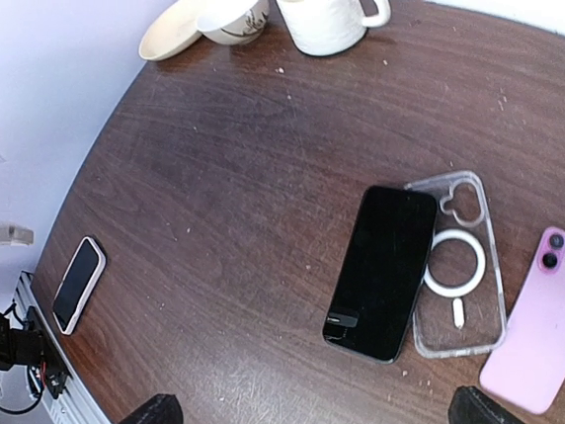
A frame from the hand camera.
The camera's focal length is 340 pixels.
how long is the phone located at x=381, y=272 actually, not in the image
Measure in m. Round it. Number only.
0.14
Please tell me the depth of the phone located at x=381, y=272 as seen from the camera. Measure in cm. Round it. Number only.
27
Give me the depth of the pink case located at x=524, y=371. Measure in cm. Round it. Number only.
21
